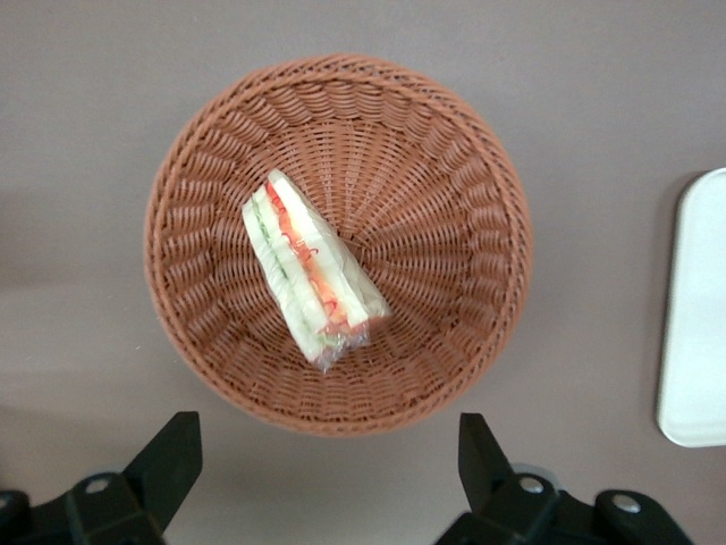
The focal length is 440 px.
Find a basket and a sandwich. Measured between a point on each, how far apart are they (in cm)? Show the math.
Basket: pixel (454, 149), depth ≈ 32.7 cm
Sandwich: pixel (309, 267), depth ≈ 28.9 cm
Gap in the image plane ≈ 13.6 cm
Depth gap = 32.7 − 28.9 = 3.8 cm
Straight-line distance = √(gap in the image plane² + depth gap²) = √(13.6² + 3.8²) = 14.1 cm
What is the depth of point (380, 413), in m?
0.370
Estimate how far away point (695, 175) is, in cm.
37.2
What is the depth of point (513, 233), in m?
0.322
